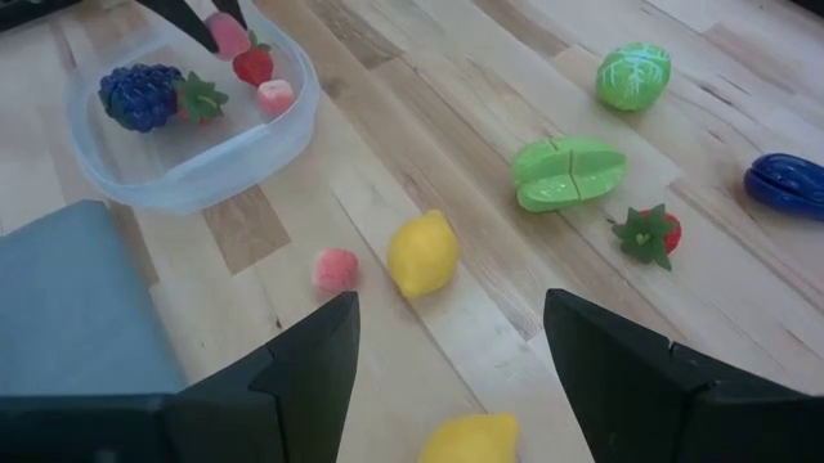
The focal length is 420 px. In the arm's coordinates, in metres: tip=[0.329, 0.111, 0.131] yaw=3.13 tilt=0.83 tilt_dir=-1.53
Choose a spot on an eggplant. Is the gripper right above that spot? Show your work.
Eggplant: at (786, 184)
Going straight down, the gripper lands at: (446, 383)
Gap right in the image ~ 0.219 m
Gap up in the image ~ 0.116 m
Image right, in the arm's axes = (cos(yaw), sin(yaw)) = (cos(3.13), sin(3.13)) = (-1.000, 0.012)
Image up, in the arm's axes = (-sin(yaw), cos(yaw)) = (-0.012, -1.000)
Move = gap right * image right + gap up * image up = 0.219 * (-1.000, 0.012) + 0.116 * (-0.012, -1.000) = (-0.220, -0.113) m
Target = tip + move = (0.329, 0.111) + (-0.220, -0.113) = (0.109, -0.002) m
Length of the move = sqrt((-0.220)**2 + (-0.113)**2) = 0.247 m
Lined up (within 0.02 m)? 0.247 >= 0.02, so no
